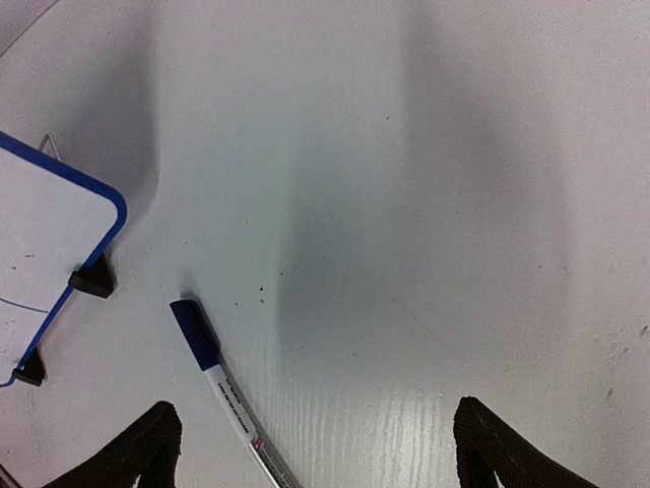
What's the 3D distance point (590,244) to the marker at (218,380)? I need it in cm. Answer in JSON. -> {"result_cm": 19.9}
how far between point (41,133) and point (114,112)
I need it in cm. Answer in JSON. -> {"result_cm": 13.9}
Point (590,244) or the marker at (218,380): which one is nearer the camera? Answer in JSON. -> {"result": "point (590,244)"}
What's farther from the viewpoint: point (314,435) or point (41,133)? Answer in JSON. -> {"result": "point (41,133)"}
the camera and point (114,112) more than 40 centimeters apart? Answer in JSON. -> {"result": false}
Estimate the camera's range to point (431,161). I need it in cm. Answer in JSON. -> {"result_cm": 15.0}
